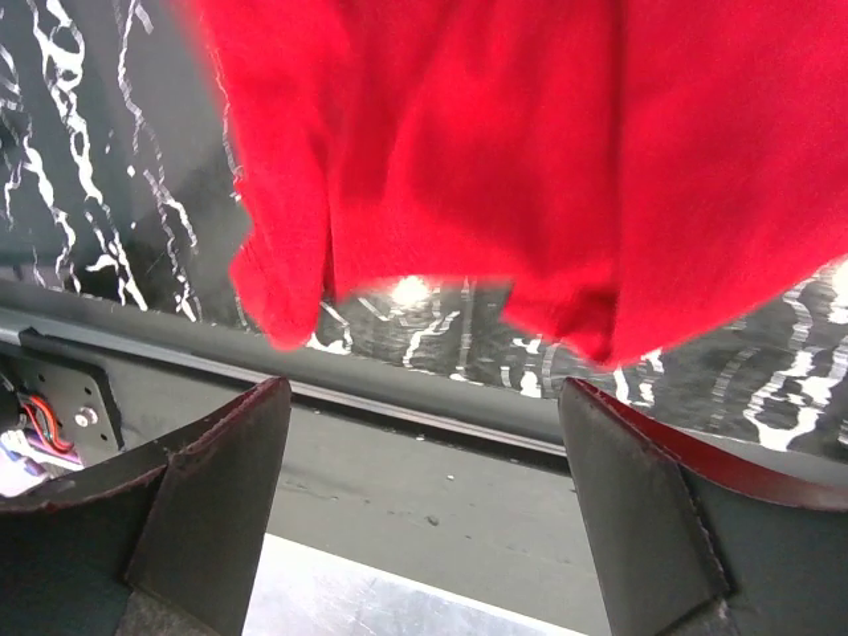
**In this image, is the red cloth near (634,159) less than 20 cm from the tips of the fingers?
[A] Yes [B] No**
A

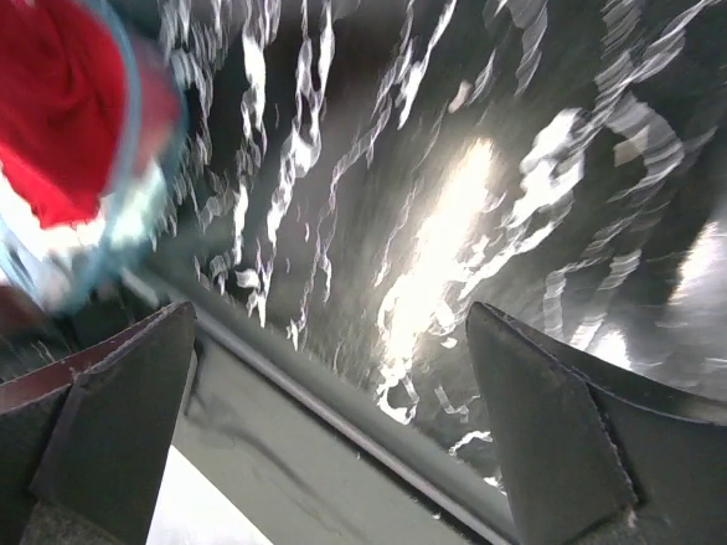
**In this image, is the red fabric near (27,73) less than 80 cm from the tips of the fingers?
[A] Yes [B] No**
A

